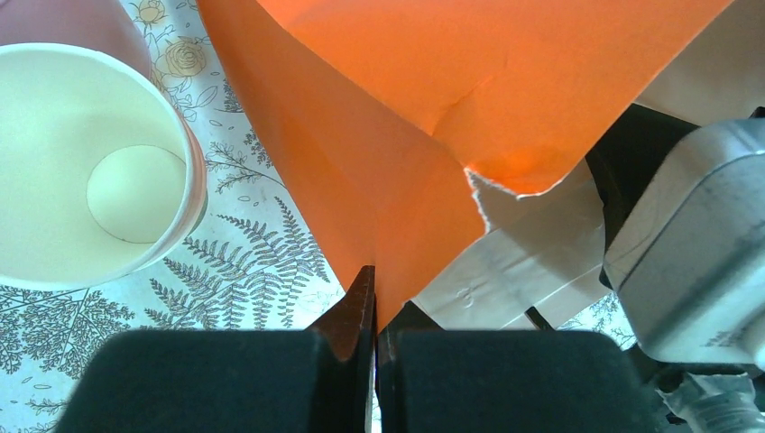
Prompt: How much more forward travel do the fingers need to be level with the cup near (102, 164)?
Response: 0.092 metres.

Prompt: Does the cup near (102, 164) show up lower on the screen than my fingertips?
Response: No.

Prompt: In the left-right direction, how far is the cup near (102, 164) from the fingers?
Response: 0.167 metres left.

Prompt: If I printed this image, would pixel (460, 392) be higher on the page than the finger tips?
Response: No.

